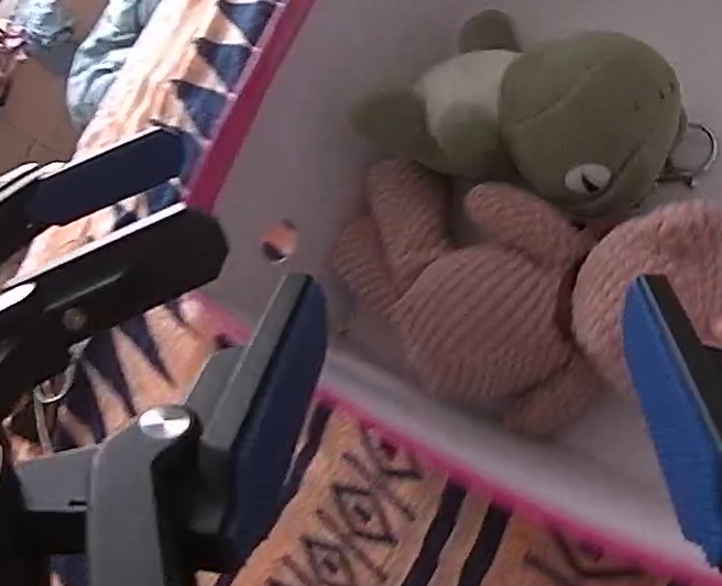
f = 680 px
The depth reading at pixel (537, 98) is 8.3 inches.
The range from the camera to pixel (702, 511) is 2.9 inches.
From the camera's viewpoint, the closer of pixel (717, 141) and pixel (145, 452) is pixel (145, 452).
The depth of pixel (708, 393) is 3.2 inches.
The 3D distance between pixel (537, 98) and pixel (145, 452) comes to 7.0 inches.
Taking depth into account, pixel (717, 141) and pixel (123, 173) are 8.3 inches apart.
